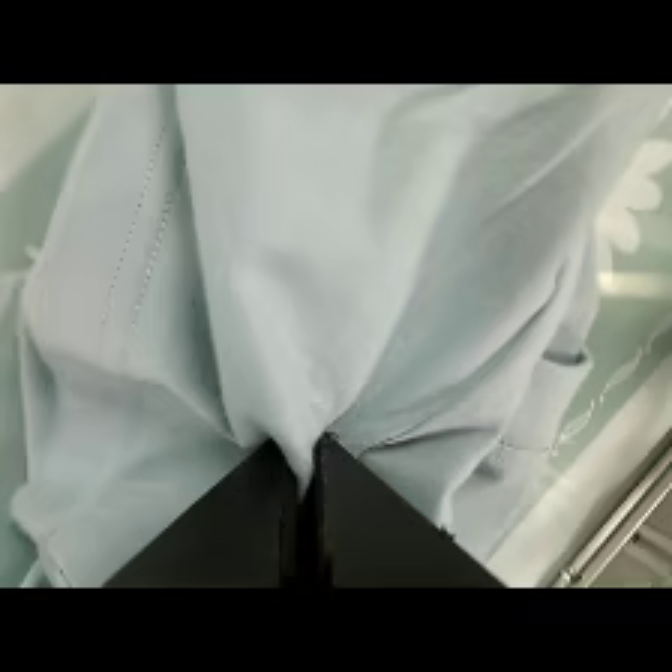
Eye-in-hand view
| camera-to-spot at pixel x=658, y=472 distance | 15.0 inches |
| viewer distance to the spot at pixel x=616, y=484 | 14.7 inches |
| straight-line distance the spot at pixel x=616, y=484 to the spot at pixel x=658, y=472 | 1.1 inches |
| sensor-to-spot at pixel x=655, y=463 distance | 15.1 inches |
